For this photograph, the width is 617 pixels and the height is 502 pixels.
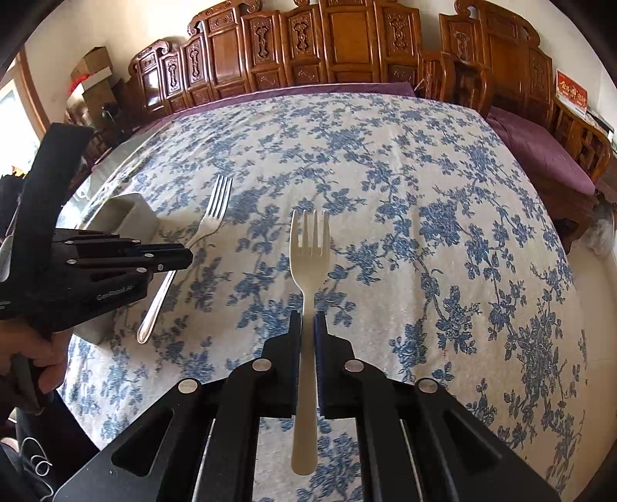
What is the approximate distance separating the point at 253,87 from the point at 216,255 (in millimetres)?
1287

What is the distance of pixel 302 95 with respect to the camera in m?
0.521

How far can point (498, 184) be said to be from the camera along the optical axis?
244 millimetres

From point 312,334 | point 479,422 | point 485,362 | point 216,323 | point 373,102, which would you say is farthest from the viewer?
point 373,102

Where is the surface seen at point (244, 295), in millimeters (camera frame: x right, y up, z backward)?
(-56, -32, -207)

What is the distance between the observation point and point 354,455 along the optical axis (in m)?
0.120

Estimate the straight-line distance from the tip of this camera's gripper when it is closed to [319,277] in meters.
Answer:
0.030

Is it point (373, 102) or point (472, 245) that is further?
point (373, 102)

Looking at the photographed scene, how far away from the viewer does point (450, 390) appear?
13.3 centimetres

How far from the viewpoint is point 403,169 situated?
0.915ft

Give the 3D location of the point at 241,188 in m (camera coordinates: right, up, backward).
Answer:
(-0.087, 0.097, -0.302)

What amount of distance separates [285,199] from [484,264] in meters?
0.230

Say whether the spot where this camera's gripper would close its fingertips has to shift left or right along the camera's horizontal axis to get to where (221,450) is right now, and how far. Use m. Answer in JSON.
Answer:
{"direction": "left", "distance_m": 0.023}

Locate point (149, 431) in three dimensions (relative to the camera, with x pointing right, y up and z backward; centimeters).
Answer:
(-4.7, -5.1, -4.4)

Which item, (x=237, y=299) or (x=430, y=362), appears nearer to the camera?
(x=430, y=362)

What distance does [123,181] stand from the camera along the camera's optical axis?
0.419 metres

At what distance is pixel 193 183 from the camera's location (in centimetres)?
33.7

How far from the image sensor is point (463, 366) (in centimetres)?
14.0

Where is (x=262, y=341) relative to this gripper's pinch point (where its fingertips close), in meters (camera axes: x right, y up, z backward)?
(-0.036, -0.028, -0.051)

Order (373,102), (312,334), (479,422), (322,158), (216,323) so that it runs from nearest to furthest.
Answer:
(479,422) → (312,334) → (216,323) → (322,158) → (373,102)

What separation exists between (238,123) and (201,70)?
3.773 ft

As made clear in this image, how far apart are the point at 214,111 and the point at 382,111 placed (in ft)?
1.664

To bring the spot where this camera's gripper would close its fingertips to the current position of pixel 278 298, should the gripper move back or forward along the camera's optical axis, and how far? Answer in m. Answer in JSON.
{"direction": "forward", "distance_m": 0.071}

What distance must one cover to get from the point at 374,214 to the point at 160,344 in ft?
0.836

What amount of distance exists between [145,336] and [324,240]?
0.199 m

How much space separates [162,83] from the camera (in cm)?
110.2

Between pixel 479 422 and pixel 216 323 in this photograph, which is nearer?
pixel 479 422
